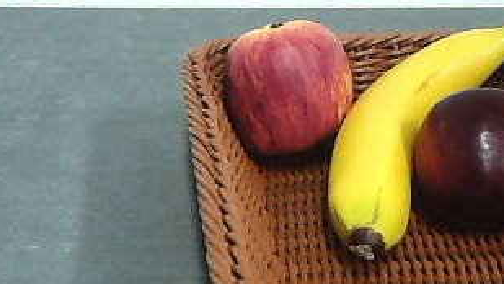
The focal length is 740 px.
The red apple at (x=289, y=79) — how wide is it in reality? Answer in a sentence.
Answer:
The width across the red apple at (x=289, y=79) works out to 6.8 cm.
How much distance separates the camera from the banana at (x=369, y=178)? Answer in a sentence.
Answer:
The estimated depth of the banana at (x=369, y=178) from the camera is 33.8 cm.
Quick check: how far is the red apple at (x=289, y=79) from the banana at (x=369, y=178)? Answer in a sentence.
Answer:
In the real scene, the red apple at (x=289, y=79) and the banana at (x=369, y=178) are separated by 7.7 cm, point to point.
